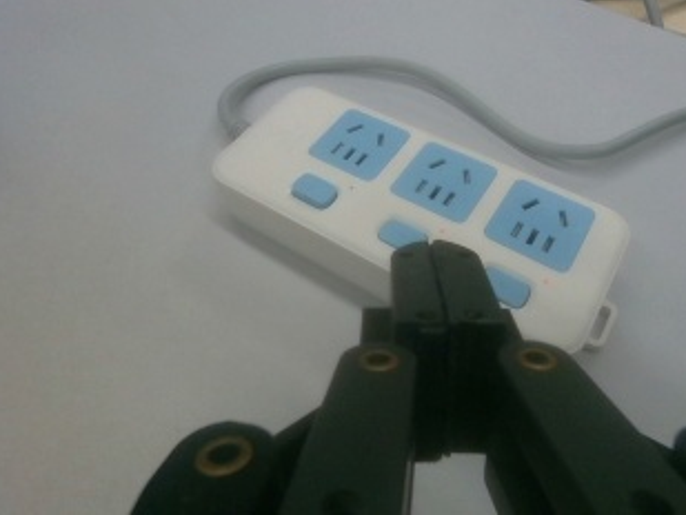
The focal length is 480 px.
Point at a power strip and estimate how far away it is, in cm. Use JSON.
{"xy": [418, 218], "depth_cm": 18.8}
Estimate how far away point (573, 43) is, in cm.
29.6
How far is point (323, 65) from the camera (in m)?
0.283
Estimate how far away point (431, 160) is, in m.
0.204
